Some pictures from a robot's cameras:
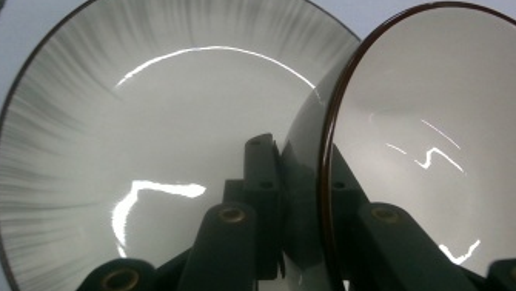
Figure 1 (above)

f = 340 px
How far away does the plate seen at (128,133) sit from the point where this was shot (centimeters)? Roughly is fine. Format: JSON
{"result_cm": 14}

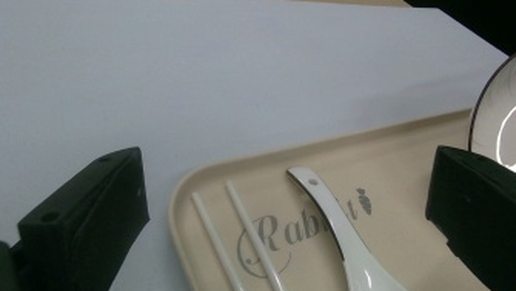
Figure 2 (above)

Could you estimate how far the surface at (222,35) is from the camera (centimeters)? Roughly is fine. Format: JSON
{"result_cm": 32}

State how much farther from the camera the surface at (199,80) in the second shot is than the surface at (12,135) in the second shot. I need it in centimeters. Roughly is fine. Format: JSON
{"result_cm": 8}

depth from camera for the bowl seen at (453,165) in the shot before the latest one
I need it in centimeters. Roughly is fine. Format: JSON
{"result_cm": 16}

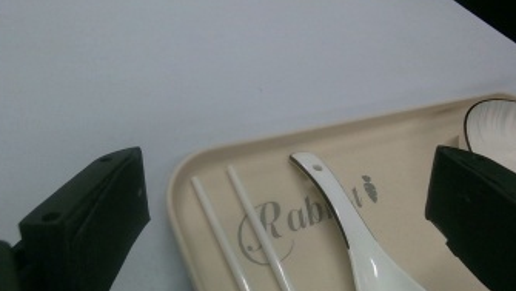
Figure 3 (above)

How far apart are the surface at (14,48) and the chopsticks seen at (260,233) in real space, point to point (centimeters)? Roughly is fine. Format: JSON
{"result_cm": 20}

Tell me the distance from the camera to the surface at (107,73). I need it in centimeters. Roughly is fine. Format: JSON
{"result_cm": 22}

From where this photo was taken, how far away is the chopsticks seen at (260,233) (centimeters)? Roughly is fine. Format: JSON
{"result_cm": 17}

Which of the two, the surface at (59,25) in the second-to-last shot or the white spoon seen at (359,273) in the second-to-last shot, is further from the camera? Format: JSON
{"result": "surface at (59,25) in the second-to-last shot"}

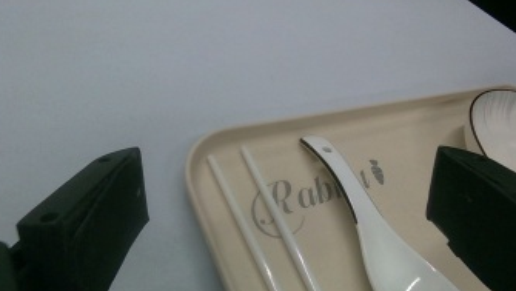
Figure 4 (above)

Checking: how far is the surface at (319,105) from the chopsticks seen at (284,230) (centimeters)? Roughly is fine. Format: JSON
{"result_cm": 12}

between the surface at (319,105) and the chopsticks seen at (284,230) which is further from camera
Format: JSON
{"result": "surface at (319,105)"}

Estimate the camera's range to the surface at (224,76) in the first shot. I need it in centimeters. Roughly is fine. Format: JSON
{"result_cm": 17}

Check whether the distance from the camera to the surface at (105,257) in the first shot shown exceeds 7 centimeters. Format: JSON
{"result": true}

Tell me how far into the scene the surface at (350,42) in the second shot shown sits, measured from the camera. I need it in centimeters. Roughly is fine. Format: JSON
{"result_cm": 40}

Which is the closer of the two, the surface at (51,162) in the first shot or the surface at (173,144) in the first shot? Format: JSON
{"result": "surface at (51,162) in the first shot"}

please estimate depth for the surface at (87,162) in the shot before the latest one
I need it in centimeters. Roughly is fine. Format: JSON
{"result_cm": 17}

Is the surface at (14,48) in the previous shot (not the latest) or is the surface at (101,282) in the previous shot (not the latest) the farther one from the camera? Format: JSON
{"result": "surface at (14,48) in the previous shot (not the latest)"}

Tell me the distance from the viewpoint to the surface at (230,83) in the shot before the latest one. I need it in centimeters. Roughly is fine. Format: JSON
{"result_cm": 25}

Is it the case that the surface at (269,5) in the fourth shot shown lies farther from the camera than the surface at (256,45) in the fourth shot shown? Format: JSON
{"result": true}

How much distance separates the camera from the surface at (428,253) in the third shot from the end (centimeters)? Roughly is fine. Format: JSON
{"result_cm": 21}

